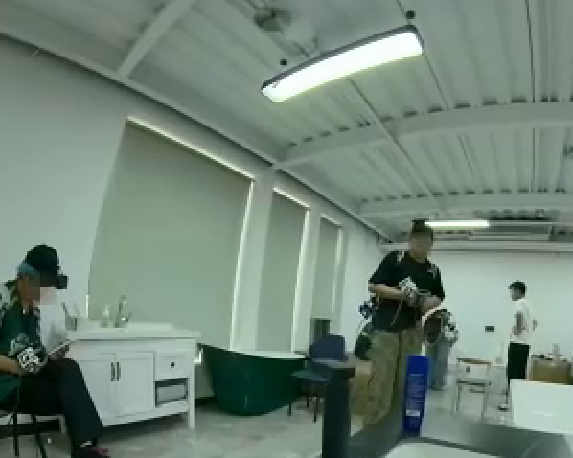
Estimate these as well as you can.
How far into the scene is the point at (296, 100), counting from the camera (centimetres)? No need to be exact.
297 cm.
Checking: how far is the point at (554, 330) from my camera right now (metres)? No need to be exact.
3.05 m.
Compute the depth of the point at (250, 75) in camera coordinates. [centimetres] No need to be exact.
275 cm.
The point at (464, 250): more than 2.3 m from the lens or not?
Yes.
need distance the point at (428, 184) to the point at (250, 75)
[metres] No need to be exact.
2.65 m.
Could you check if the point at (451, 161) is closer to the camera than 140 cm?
No.
